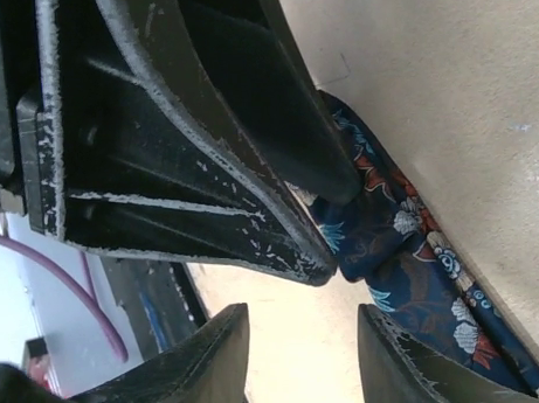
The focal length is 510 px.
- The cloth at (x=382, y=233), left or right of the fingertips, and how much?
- right 0.030 m
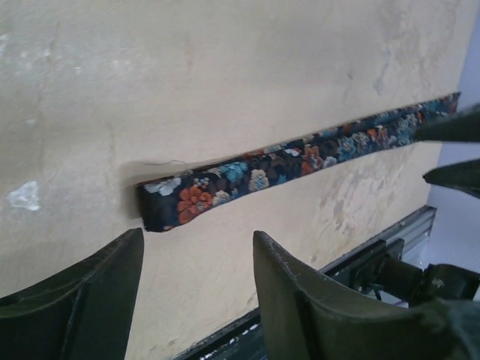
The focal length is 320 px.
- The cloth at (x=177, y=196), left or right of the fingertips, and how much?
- left 0.017 m
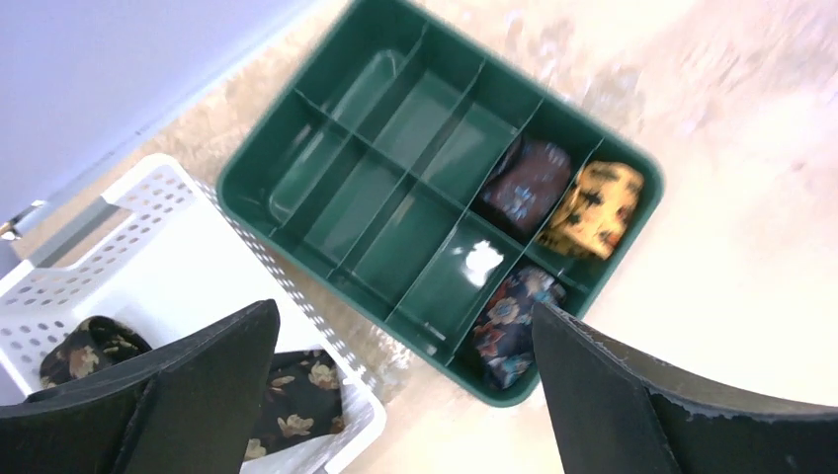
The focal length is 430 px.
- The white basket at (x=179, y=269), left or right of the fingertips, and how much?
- left 0.240 m
